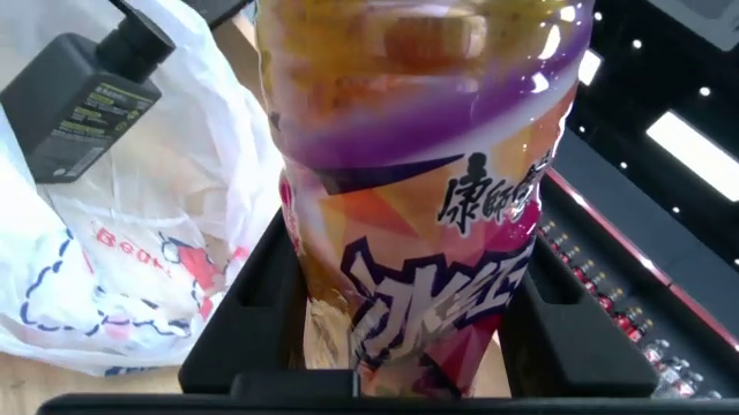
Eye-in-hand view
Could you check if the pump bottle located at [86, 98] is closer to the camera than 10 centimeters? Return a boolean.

false

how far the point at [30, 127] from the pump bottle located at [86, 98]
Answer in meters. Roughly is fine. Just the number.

0.03

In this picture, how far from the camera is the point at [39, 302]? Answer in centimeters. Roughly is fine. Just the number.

16

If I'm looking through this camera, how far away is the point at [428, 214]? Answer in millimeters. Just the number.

66

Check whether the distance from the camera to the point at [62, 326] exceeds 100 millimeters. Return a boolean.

true

